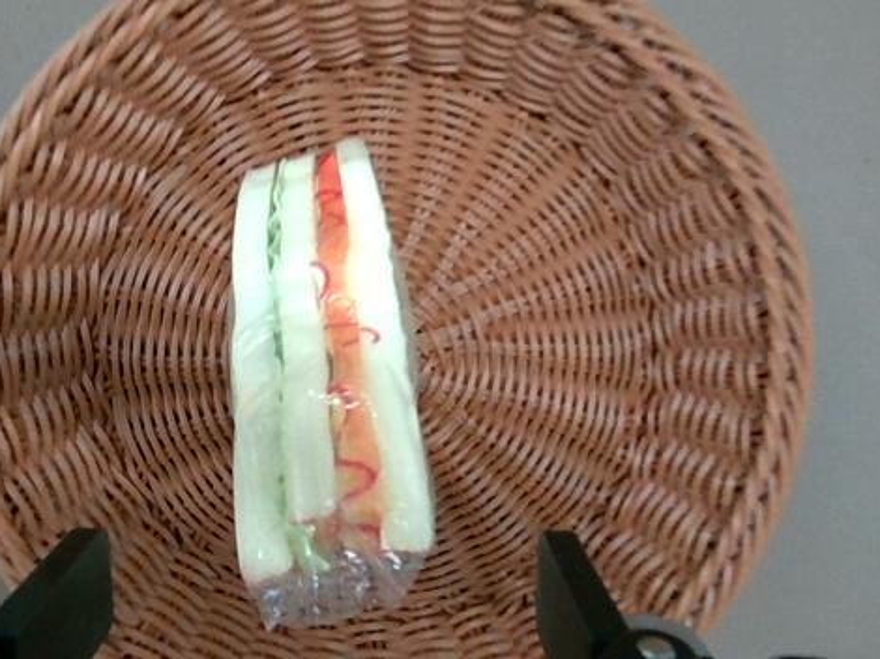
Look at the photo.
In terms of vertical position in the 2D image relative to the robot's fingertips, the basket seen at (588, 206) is further up.
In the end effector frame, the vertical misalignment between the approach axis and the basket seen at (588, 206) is 71 millimetres up.
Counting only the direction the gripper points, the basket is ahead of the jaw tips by 129 millimetres.
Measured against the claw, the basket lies right.
